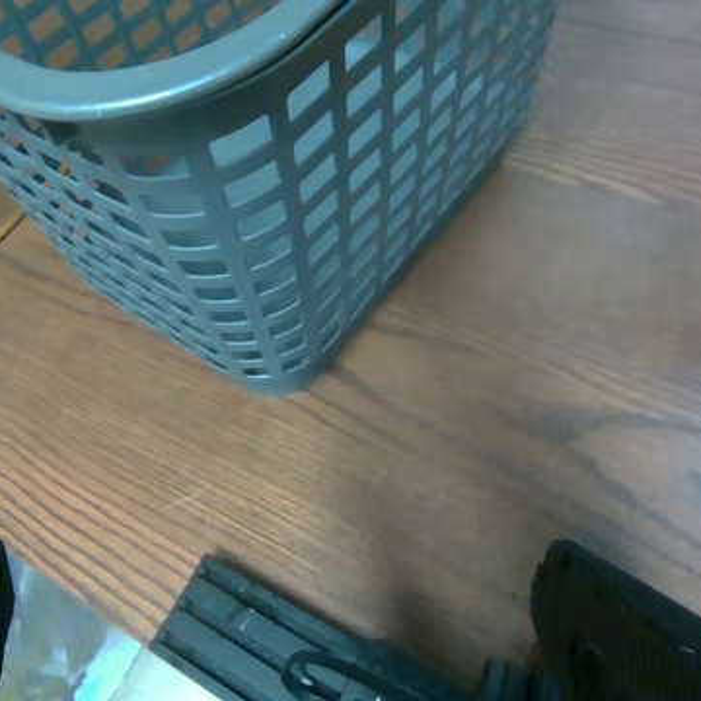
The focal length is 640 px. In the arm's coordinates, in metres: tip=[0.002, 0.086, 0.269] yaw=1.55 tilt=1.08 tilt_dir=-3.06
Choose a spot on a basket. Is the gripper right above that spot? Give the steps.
Basket: pixel (238, 145)
Spot straight below the gripper: below the image
Offset right in the image ≈ -0.019 m
Offset up in the image ≈ 0.168 m
Image right, in the arm's axes = (cos(yaw), sin(yaw)) = (cos(1.55), sin(1.55)) = (0.021, 1.000)
Image up, in the arm's axes = (-sin(yaw), cos(yaw)) = (-1.000, 0.021)
Move = offset right × image right + offset up × image up = -0.019 × (0.021, 1.000) + 0.168 × (-1.000, 0.021) = (-0.168, -0.015) m
New position = tip + move = (0.002, 0.086) + (-0.168, -0.015) = (-0.166, 0.071) m
Length of the move = √((-0.168)² + (-0.015)²) = 0.169 m
Lined up (within 0.02 m)? 0.169 ≥ 0.02, so no
